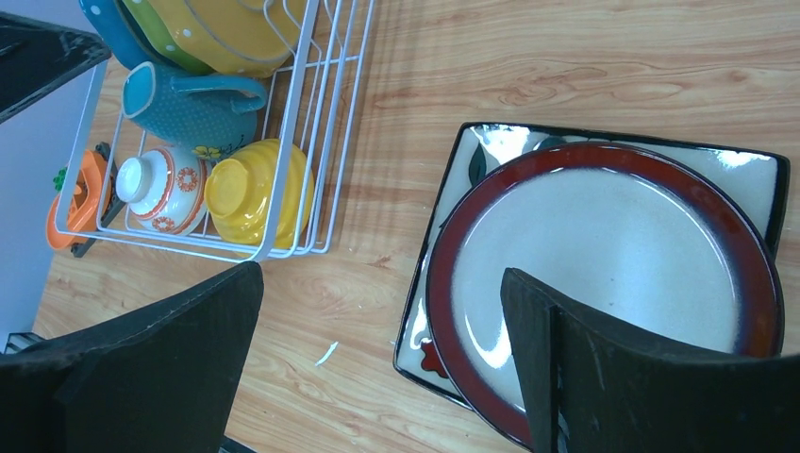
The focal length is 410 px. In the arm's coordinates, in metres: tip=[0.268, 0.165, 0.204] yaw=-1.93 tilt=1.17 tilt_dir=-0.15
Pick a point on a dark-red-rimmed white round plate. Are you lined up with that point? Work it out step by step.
Dark-red-rimmed white round plate: at (592, 214)
Going straight down, the gripper lands at: (498, 299)
Offset right in the image ~ 0.073 m
Offset up in the image ~ 0.052 m
Image right, in the arm's axes = (cos(yaw), sin(yaw)) = (cos(-1.93), sin(-1.93)) = (-0.352, -0.936)
Image up, in the arm's axes = (-sin(yaw), cos(yaw)) = (0.936, -0.352)
Move = offset right * image right + offset up * image up = 0.073 * (-0.352, -0.936) + 0.052 * (0.936, -0.352) = (0.023, -0.087) m
Target = tip + move = (0.268, 0.165) + (0.023, -0.087) = (0.291, 0.078) m
Distance to move = sqrt(0.023**2 + (-0.087)**2) = 0.090 m
Lined up (within 0.02 m)? 0.090 >= 0.02, so no
